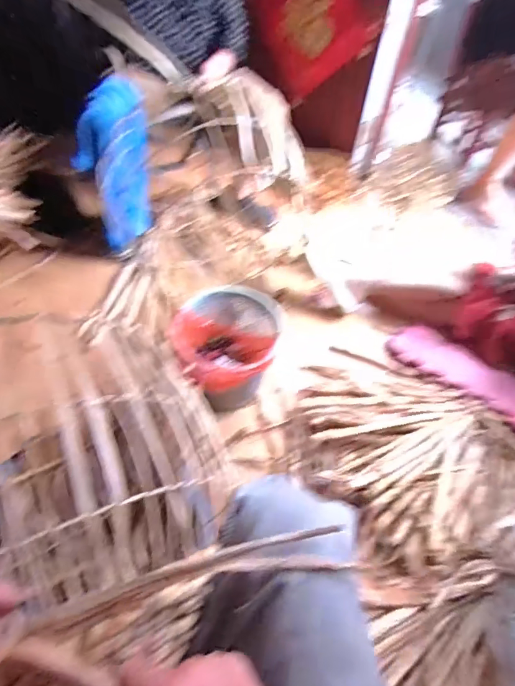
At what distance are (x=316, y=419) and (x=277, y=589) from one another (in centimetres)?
62.5

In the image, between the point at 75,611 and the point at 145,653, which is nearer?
the point at 75,611

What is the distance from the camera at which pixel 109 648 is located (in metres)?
0.355

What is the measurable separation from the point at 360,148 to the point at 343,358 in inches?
36.96

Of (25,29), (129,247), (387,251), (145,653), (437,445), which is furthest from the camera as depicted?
(25,29)

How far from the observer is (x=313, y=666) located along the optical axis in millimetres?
366

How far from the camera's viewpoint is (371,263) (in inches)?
55.23

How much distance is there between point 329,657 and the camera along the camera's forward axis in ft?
1.235

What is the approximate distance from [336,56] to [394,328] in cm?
100.2

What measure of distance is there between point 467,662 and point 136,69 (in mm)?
1489

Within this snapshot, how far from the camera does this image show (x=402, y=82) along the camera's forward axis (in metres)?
2.171

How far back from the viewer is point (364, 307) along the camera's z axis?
130.7cm

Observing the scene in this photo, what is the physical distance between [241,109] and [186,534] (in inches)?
33.99

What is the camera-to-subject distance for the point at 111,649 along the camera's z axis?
356 millimetres

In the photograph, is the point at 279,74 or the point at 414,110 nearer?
the point at 279,74

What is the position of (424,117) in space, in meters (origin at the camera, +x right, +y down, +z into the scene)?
(0.902, -1.217, 2.270)

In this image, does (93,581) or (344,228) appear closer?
(93,581)

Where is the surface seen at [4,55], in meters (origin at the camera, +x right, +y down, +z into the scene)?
(-0.989, -1.122, 1.640)

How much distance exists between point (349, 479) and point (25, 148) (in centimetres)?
140.5

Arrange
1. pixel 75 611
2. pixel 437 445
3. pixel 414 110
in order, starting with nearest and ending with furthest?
pixel 75 611 → pixel 437 445 → pixel 414 110

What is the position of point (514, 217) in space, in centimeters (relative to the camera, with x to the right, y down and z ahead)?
(100.3, -49.2, 164.4)

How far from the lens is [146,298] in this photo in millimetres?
1216

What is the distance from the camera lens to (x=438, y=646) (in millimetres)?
727
